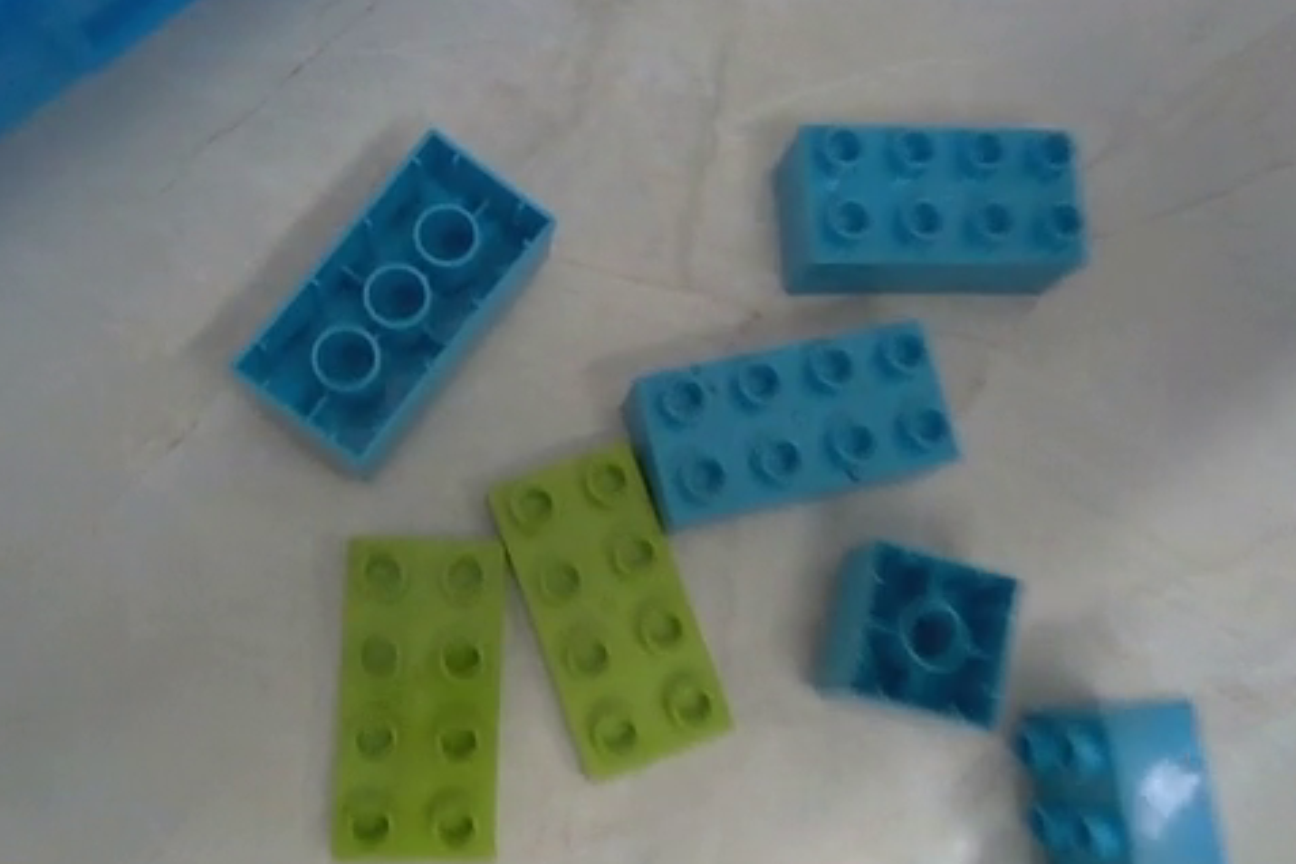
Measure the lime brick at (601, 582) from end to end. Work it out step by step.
Real size ≈ 6.2 cm
Edge pixels: (560, 466), (662, 755)
Size in the image = sqrt((662 - 560)^2 + (755 - 466)^2) = 306 px
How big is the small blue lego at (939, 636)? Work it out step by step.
Real size ≈ 3.5 cm
Edge pixels: (833, 612), (1008, 652)
Size in the image = sqrt((1008 - 833)^2 + (652 - 612)^2) = 180 px
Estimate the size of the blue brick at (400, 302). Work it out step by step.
Real size ≈ 6.4 cm
Edge pixels: (297, 425), (502, 182)
Size in the image = sqrt((502 - 297)^2 + (425 - 182)^2) = 318 px
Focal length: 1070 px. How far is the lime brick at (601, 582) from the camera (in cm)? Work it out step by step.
Depth = focal length * real size / size in the image = 1070 * 6.2 / 306 = 21.7 cm
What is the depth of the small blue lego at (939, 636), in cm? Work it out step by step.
Depth = focal length * real size / size in the image = 1070 * 3.5 / 180 = 20.8 cm
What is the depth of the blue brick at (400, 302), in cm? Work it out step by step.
Depth = focal length * real size / size in the image = 1070 * 6.4 / 318 = 21.5 cm
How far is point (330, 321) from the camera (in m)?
0.214
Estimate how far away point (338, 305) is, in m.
0.214
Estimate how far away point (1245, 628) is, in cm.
24.4
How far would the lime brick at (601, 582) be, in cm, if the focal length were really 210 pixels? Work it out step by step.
Depth = focal length * real size / size in the image = 210 * 6.2 / 306 = 4.3 cm
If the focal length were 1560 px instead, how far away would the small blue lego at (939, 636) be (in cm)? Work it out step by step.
Depth = focal length * real size / size in the image = 1560 * 3.5 / 180 = 30.3 cm
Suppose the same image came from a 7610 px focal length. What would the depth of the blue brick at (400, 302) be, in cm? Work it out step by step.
Depth = focal length * real size / size in the image = 7610 * 6.4 / 318 = 153.2 cm
